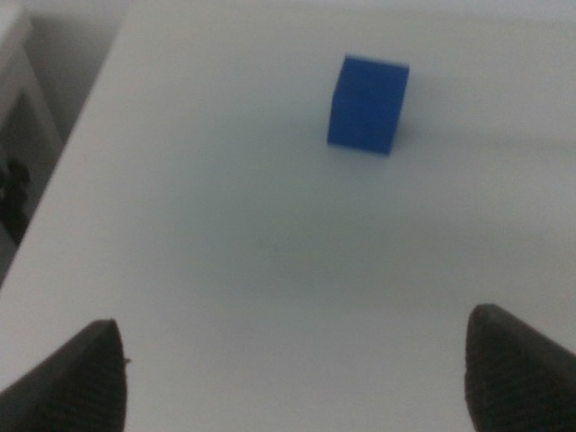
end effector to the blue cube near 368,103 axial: 0.274 m
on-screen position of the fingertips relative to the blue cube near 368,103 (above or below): Below
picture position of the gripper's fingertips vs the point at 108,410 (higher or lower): Higher
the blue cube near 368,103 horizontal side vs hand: Right
